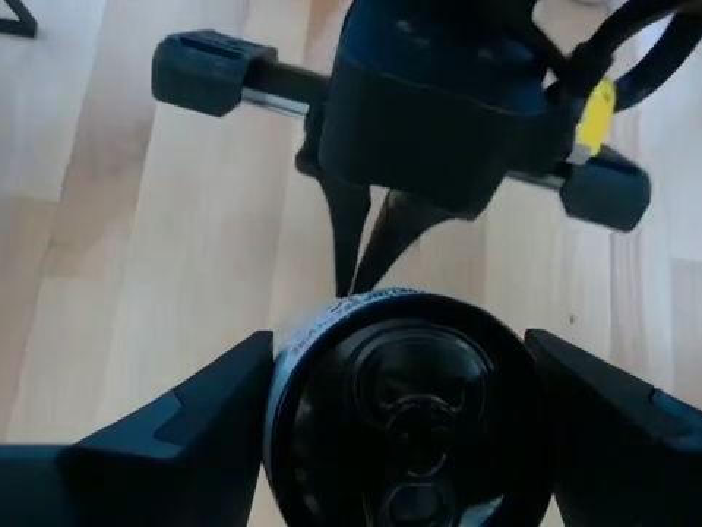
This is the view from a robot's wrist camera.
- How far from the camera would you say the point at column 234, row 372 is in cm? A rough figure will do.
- 8 cm
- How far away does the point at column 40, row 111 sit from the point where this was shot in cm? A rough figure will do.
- 31 cm
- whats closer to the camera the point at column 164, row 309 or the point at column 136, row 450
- the point at column 136, row 450
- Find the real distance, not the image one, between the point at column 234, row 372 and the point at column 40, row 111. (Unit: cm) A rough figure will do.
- 31 cm
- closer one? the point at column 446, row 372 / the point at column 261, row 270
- the point at column 446, row 372
